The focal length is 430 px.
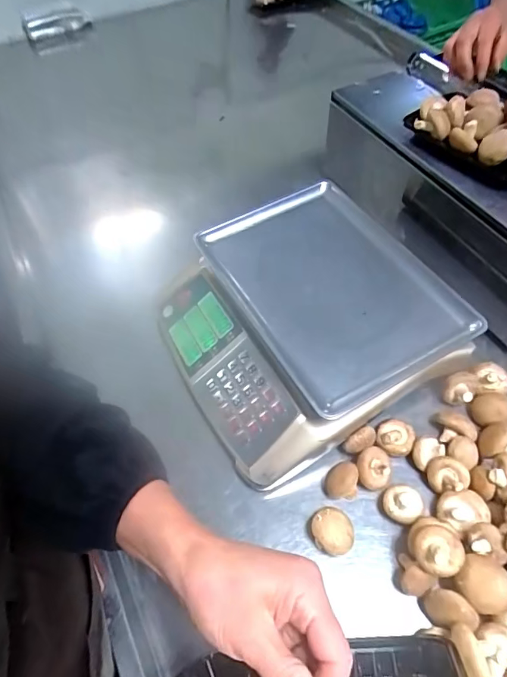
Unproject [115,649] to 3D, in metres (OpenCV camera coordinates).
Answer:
(-0.134, 0.301, 0.418)

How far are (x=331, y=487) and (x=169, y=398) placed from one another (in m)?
0.261

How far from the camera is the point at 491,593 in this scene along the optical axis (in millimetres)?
413

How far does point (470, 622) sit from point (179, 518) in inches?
12.53

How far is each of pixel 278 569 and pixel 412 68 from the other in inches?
32.72

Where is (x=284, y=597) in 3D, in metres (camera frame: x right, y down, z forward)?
(0.017, 0.145, 0.242)

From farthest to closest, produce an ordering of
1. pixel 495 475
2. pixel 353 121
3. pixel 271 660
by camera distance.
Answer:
pixel 353 121
pixel 495 475
pixel 271 660

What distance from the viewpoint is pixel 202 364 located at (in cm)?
59.3

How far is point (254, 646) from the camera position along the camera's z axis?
23.3cm

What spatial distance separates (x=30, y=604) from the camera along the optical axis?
33.1 centimetres

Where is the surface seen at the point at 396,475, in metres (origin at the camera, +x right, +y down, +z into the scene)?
(0.180, 0.171, 0.543)

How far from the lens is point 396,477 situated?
54.3cm

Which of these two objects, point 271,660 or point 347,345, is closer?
point 271,660

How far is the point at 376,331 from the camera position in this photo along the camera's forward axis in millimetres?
534

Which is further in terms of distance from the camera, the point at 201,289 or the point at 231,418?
the point at 201,289

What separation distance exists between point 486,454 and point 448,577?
15.9cm

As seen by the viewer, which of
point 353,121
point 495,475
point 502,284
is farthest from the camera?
point 353,121

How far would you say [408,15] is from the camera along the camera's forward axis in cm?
151.9

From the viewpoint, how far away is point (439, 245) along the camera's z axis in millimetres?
704

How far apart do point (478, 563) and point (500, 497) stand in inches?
3.60

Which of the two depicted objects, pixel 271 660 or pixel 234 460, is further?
pixel 234 460

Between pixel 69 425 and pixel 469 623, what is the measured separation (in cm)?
40.7

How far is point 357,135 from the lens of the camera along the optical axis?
725 mm
